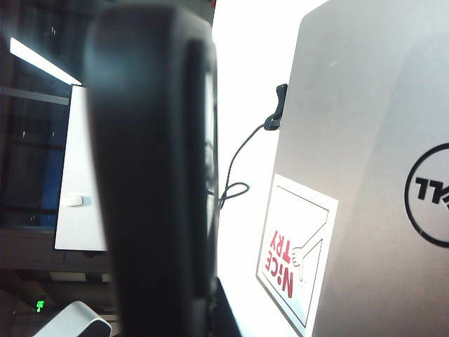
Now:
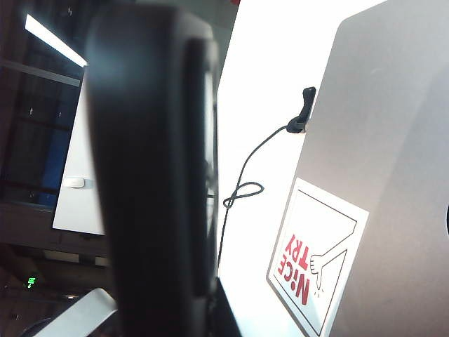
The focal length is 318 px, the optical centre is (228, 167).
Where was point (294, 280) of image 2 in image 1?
[279, 275]
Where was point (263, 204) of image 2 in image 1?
[249, 203]
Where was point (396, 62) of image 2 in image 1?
[351, 52]
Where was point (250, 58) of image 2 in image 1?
[229, 61]
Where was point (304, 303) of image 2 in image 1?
[289, 296]
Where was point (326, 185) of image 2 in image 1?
[300, 178]
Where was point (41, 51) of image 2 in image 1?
[28, 73]
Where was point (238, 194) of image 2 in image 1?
[228, 194]
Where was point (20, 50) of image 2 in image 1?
[7, 75]
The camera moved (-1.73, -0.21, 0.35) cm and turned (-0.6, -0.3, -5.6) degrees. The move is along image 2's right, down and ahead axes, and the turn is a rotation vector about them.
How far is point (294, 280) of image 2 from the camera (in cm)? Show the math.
Match in image 1: (279, 275)
Lens distortion: small
Corrected for the turn = (279, 275) rotated by (0.6, 0.3, 5.6) degrees = (270, 276)
Shift in x = 270 - 294 = -24 px
Pixels from centre = 270 - 228 = 42 px
Depth = (focal length * move right - pixels from centre * move ahead) / shift = (318 * (-1.73) - 42 * 0.35) / (-24) = (-550.14 - 14.7) / (-24) = -564.84 / (-24) = 23.5 cm
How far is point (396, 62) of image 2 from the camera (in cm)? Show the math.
Match in image 1: (351, 52)
Lens distortion: small
Corrected for the turn = (351, 52) rotated by (0.6, 0.3, 5.6) degrees = (364, 61)
Shift in x = 364 - 396 = -32 px
Pixels from centre = 364 - 228 = 136 px
Depth = (focal length * move right - pixels from centre * move ahead) / shift = (318 * (-1.73) - 136 * 0.35) / (-32) = (-550.14 - 47.6) / (-32) = -597.74 / (-32) = 18.7 cm
